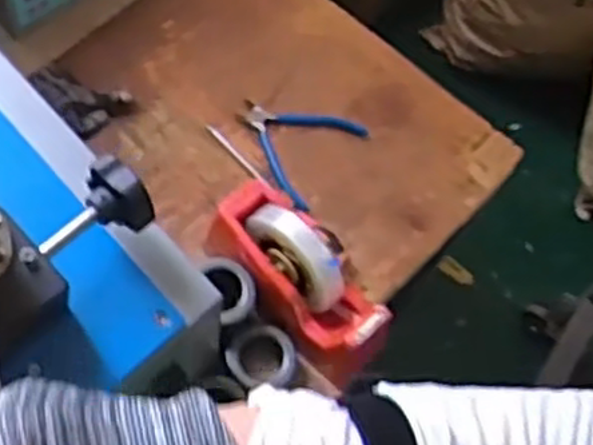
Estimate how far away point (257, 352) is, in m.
0.841
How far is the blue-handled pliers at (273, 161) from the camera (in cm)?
100.7
